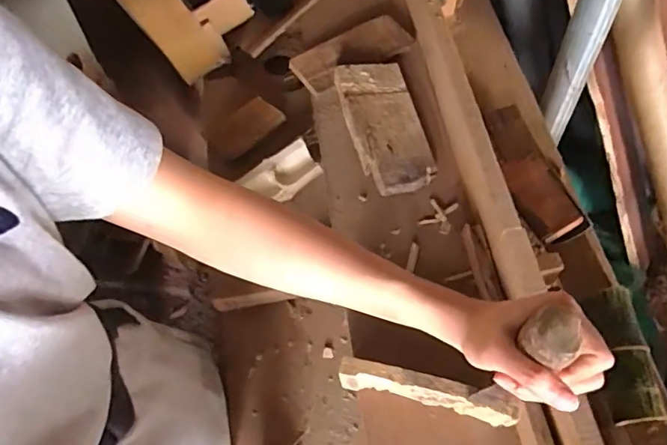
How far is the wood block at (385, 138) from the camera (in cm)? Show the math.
Opposite edges: (361, 64), (409, 192)
Physical size ≈ 19.2 cm
Apparent size = √((409 - 361)² + (192 - 64)²) = 137 px
Focal length ≈ 510 px
Distance from the camera = focal length × physical size / apparent size = 510 × 19.2 / 137 = 71.5 cm
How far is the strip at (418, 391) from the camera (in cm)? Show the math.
Opposite edges: (338, 369), (520, 414)
Physical size ≈ 18.9 cm
Apparent size = √((520 - 338)² + (414 - 369)²) = 187 px
Distance from the camera = focal length × physical size / apparent size = 510 × 18.9 / 187 = 51.5 cm
